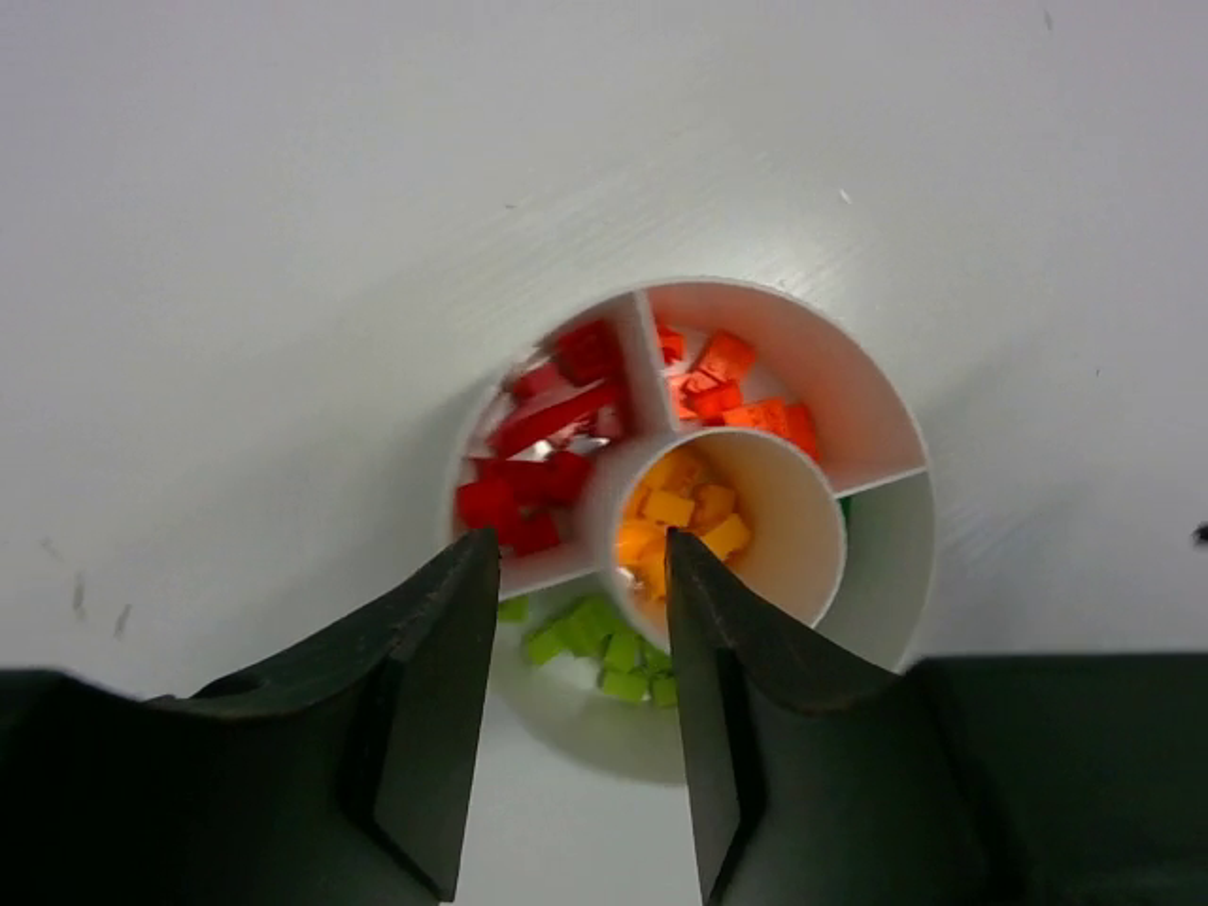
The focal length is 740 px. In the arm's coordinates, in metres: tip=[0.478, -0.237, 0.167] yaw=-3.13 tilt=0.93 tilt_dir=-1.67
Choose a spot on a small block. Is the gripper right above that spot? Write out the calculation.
Small block: at (627, 687)
Where the gripper would land: (550, 527)
Error right in the image: about 0.028 m
Error up in the image: about -0.060 m
Image right, in the arm's axes = (cos(yaw), sin(yaw)) = (cos(-3.13), sin(-3.13)) = (-1.000, -0.012)
Image up, in the arm's axes = (-sin(yaw), cos(yaw)) = (0.012, -1.000)
Move = error right * image right + error up * image up = 0.028 * (-1.000, -0.012) + (-0.060) * (0.012, -1.000) = (-0.029, 0.060) m
Goal = tip + move = (0.478, -0.237) + (-0.029, 0.060) = (0.449, -0.177) m
Distance to move = sqrt((-0.029)^2 + 0.060^2) = 0.067 m
Lined up (within 0.02 m)? 0.067 >= 0.02, so no
